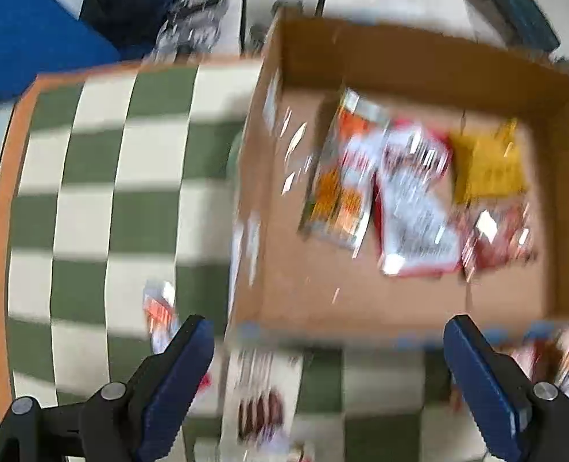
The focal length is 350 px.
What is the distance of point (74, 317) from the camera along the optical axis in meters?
0.318

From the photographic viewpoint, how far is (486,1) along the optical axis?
1.216m

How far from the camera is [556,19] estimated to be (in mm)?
1217

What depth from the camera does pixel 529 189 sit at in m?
0.319

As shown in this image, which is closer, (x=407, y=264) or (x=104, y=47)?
(x=407, y=264)

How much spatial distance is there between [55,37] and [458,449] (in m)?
0.886

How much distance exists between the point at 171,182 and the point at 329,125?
0.547 ft

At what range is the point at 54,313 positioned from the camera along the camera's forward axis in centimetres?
31.9

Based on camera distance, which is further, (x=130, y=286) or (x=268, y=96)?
(x=130, y=286)

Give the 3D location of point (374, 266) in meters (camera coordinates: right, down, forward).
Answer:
(0.081, 0.032, 0.313)

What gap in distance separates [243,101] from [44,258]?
28.3cm

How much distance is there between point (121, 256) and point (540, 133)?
18.95 inches

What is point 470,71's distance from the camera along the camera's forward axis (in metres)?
0.276

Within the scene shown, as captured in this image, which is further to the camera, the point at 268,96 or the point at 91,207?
the point at 91,207

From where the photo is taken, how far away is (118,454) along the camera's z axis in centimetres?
5.8

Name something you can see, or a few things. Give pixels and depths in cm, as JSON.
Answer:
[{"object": "white packet", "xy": [256, 407], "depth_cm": 27.6}, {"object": "small packet", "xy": [158, 313], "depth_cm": 31.5}]

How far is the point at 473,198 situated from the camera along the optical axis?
31.1cm

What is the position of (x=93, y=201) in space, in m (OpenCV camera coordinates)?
(-0.206, -0.030, 0.339)
